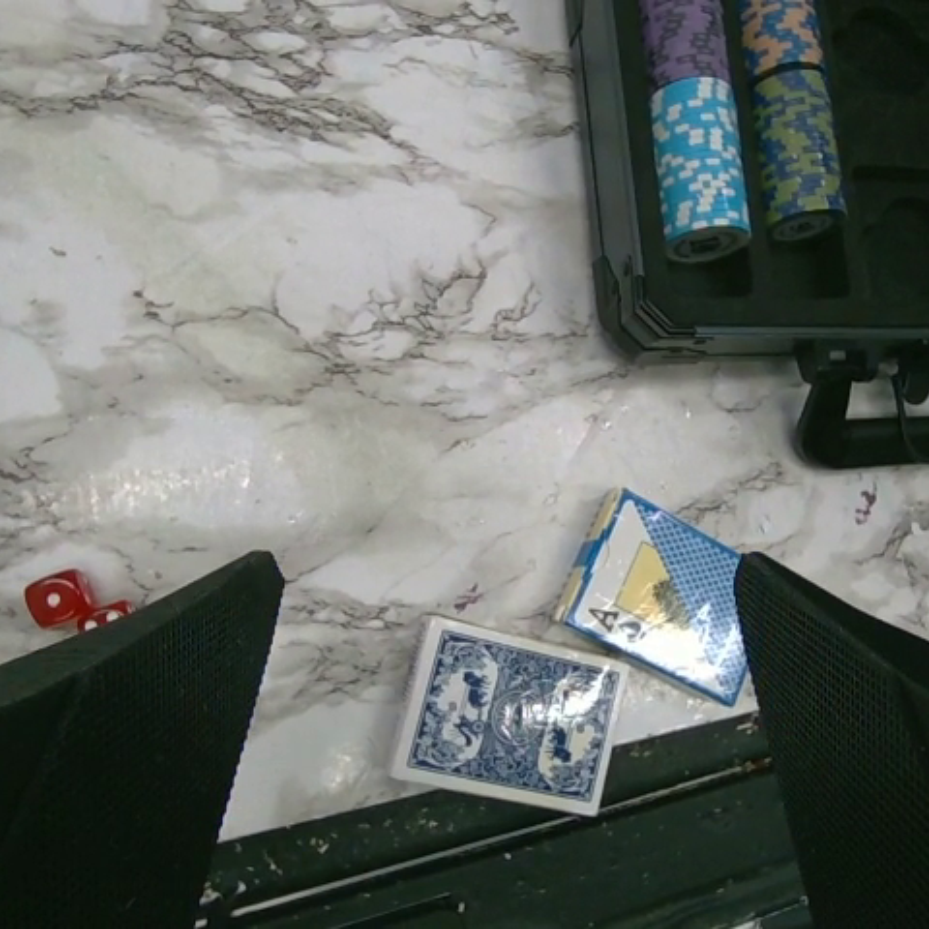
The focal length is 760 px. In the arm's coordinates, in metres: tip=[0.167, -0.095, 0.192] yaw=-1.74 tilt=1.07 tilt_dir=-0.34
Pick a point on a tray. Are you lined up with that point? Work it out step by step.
Tray: pixel (918, 285)
Going straight down, the gripper lands at: (399, 588)
Error right in the picture ≈ 0.254 m
Error up in the picture ≈ 0.152 m
Picture right, in the arm's axes = (cos(yaw), sin(yaw)) = (cos(-1.74), sin(-1.74)) = (-0.168, -0.986)
Picture up, in the arm's axes = (-sin(yaw), cos(yaw)) = (0.986, -0.168)
Move = error right · picture right + error up · picture up = 0.254 · (-0.168, -0.986) + 0.152 · (0.986, -0.168) = (0.107, -0.276) m
Target = tip + move = (0.167, -0.095) + (0.107, -0.276) = (0.274, -0.371) m
Length of the move = √(0.107² + (-0.276)²) = 0.296 m
Lined up (within 0.02 m)? 0.296 ≥ 0.02, so no
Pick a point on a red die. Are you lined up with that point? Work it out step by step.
Red die: pixel (59, 599)
Going straight down, the gripper lands at: (399, 588)
Error right in the picture ≈ -0.124 m
Error up in the picture ≈ -0.004 m
Picture right, in the arm's axes = (cos(yaw), sin(yaw)) = (cos(-1.74), sin(-1.74)) = (-0.168, -0.986)
Picture up, in the arm's axes = (-sin(yaw), cos(yaw)) = (0.986, -0.168)
Move = error right · picture right + error up · picture up = -0.124 · (-0.168, -0.986) + (-0.004) · (0.986, -0.168) = (0.017, 0.123) m
Target = tip + move = (0.167, -0.095) + (0.017, 0.123) = (0.184, 0.028) m
Length of the move = √(0.017² + 0.123²) = 0.124 m
Lined up (within 0.02 m)? 0.124 ≥ 0.02, so no
